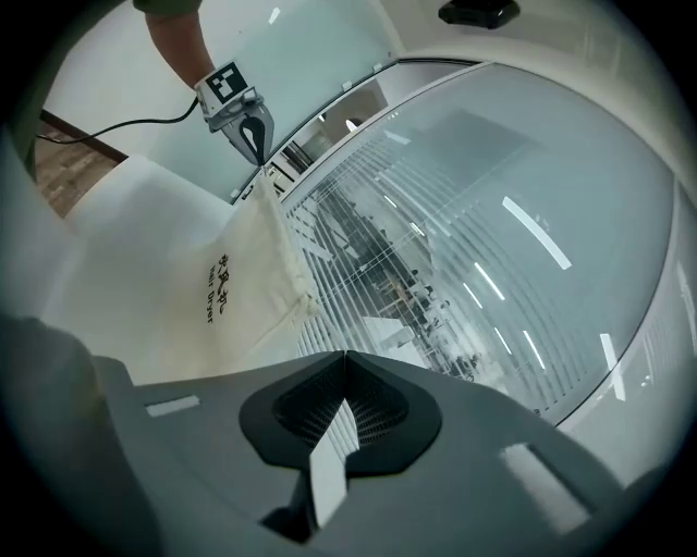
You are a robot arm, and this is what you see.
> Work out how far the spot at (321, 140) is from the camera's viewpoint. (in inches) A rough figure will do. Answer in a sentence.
In camera coordinates, the spot at (321, 140) has a depth of 62 inches.
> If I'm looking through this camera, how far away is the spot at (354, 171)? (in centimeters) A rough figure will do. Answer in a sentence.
The depth of the spot at (354, 171) is 56 centimeters.
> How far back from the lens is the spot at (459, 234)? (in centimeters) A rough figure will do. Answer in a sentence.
The spot at (459, 234) appears at a camera distance of 33 centimeters.
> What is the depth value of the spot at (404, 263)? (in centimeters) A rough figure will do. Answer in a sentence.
In camera coordinates, the spot at (404, 263) has a depth of 38 centimeters.
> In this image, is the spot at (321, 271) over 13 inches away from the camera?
yes
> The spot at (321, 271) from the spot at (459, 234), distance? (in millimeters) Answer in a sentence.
The Euclidean distance from the spot at (321, 271) to the spot at (459, 234) measures 387 millimeters.
